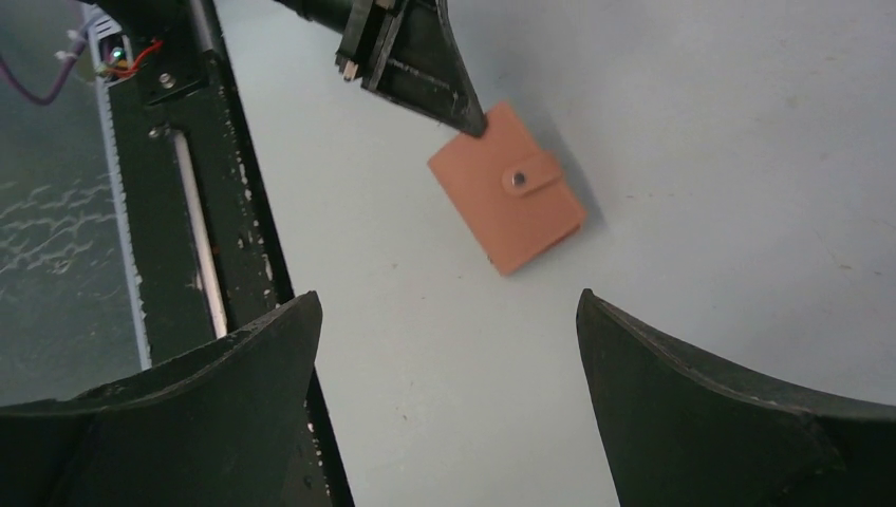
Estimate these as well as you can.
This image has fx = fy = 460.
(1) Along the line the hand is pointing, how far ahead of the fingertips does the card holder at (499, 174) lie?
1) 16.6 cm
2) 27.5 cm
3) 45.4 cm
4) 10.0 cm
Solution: 1
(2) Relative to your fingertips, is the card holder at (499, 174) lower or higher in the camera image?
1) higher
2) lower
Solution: 1
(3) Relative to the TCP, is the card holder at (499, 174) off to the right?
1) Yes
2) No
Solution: 1
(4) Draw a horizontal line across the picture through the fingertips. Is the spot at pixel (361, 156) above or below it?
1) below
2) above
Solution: 2
